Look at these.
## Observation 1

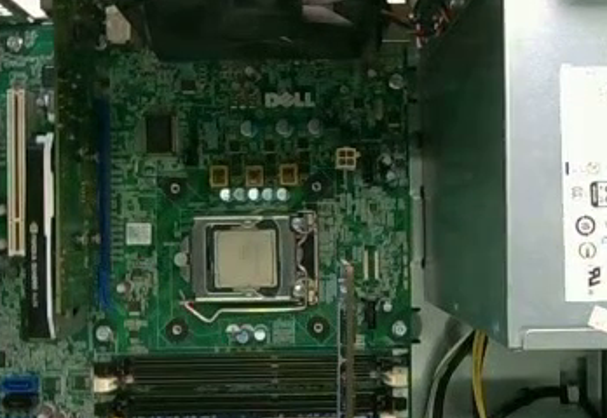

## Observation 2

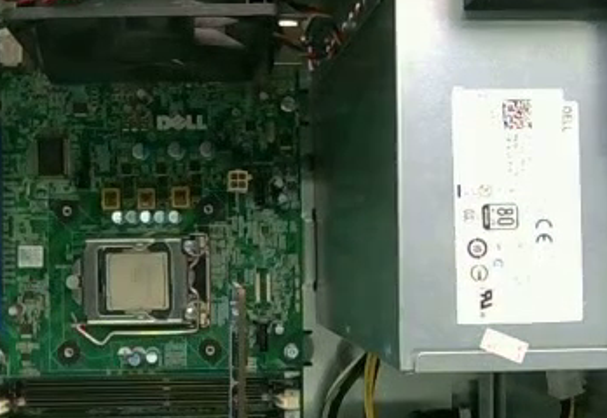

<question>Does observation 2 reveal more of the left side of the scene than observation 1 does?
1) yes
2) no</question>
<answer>2</answer>
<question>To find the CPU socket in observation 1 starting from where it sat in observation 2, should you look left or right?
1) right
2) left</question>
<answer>1</answer>
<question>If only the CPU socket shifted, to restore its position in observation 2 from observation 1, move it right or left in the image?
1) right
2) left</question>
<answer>2</answer>
